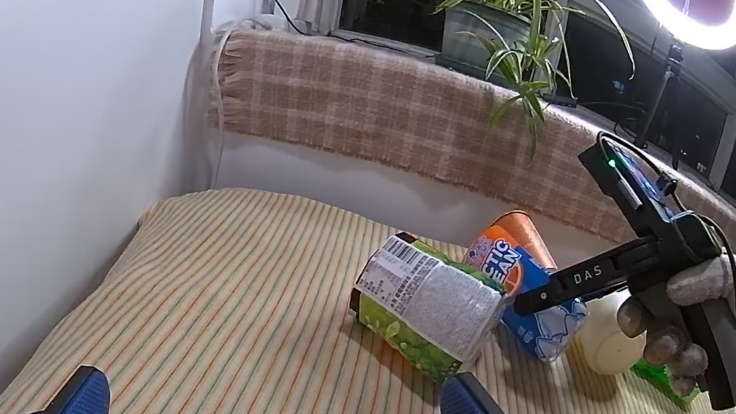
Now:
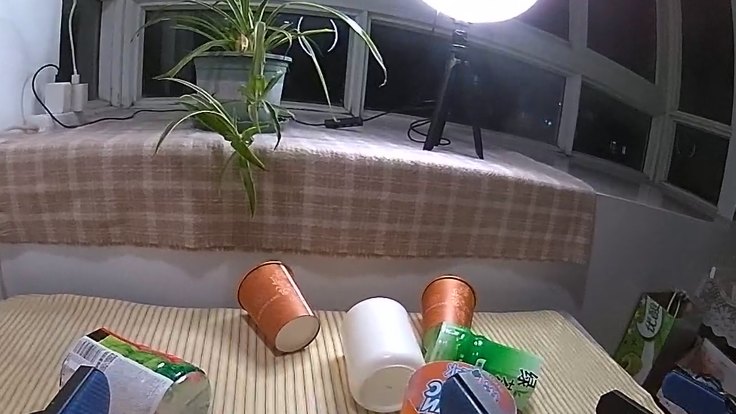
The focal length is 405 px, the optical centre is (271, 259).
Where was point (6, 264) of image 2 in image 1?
[226, 153]
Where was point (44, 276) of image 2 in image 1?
[268, 173]
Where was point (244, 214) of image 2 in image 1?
[497, 160]
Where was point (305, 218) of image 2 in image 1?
[547, 179]
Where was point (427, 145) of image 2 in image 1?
[639, 144]
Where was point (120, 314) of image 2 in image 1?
[362, 227]
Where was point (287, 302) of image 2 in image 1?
[536, 252]
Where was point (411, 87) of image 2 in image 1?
[596, 82]
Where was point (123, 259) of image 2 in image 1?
[366, 173]
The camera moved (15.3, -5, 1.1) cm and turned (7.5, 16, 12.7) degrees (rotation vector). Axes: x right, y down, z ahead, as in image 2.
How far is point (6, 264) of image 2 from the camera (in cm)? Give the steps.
In image 1: (226, 153)
Lens distortion: too large to triangulate
Depth ≈ 49.3 cm
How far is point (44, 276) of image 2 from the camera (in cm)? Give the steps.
In image 1: (268, 173)
Lens distortion: too large to triangulate
Depth ≈ 50.4 cm
